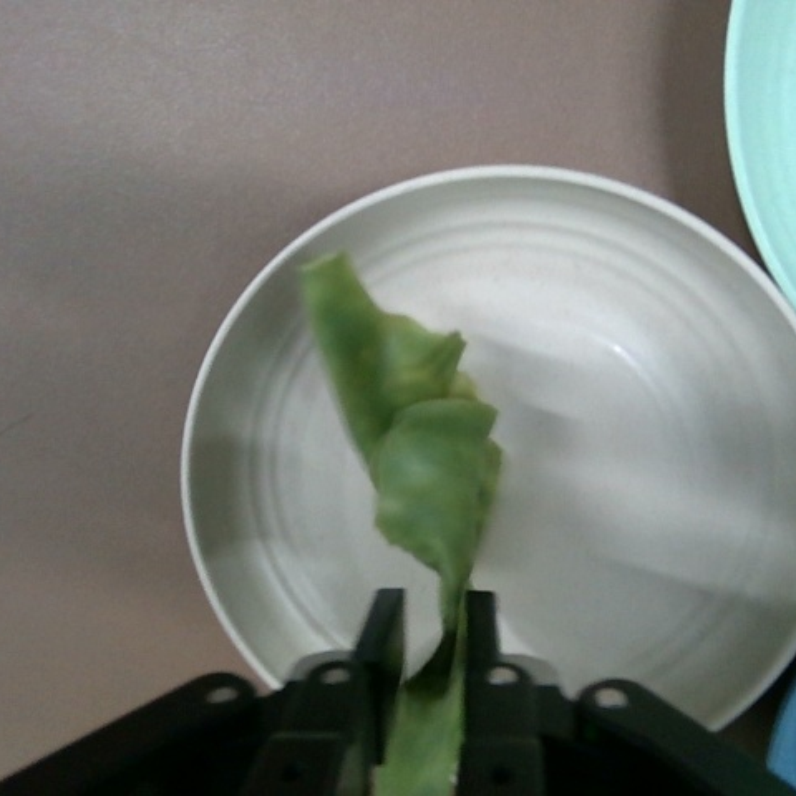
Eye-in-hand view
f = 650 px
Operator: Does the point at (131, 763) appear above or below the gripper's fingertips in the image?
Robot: Below.
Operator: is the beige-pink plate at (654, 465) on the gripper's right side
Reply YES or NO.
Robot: YES.
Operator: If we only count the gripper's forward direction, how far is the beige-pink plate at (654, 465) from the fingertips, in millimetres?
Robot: 38 mm.
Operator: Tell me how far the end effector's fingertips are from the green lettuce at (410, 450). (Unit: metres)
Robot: 0.05 m.
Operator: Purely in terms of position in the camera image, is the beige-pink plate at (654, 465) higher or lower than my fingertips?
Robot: Higher.
